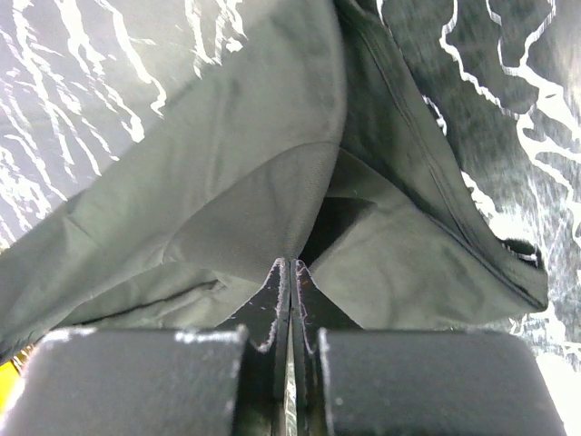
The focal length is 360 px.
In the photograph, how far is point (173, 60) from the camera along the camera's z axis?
0.26 m

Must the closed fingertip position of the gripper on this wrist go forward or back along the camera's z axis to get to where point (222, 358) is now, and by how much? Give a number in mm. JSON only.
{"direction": "back", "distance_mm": 117}

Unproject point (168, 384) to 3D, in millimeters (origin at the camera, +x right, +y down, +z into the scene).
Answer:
(-11, 14, 31)

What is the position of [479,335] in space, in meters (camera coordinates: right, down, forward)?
(0.018, 0.011, 0.034)

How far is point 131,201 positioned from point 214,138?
0.374 feet

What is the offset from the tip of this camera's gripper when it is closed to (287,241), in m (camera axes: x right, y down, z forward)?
(-0.003, -0.006, 0.104)

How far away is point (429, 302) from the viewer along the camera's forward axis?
237mm

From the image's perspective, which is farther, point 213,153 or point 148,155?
point 148,155

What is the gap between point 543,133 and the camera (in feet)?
0.60

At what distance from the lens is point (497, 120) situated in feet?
0.62

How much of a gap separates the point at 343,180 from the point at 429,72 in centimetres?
8.1

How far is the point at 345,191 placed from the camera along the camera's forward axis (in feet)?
0.79

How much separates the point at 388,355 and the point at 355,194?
0.21 m

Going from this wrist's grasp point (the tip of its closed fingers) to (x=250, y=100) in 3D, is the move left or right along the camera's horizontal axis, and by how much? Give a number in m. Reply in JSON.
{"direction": "left", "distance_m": 0.028}

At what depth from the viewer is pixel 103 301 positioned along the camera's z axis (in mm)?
404

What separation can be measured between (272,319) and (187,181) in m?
0.23

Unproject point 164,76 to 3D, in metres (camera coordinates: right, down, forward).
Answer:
(-0.097, -0.108, 0.263)

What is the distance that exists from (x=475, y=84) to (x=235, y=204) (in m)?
0.18

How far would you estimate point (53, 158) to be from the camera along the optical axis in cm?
34.9

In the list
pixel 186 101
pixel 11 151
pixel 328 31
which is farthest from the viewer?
pixel 11 151

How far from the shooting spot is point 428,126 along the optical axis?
20.3cm

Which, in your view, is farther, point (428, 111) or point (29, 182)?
point (29, 182)

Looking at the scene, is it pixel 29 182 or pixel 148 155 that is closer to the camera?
pixel 148 155

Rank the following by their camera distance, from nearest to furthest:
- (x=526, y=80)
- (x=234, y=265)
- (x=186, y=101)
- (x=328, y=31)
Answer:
1. (x=526, y=80)
2. (x=328, y=31)
3. (x=186, y=101)
4. (x=234, y=265)

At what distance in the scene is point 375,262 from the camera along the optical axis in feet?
0.81

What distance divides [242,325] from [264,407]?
27mm

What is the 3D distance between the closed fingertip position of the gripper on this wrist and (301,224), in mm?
96
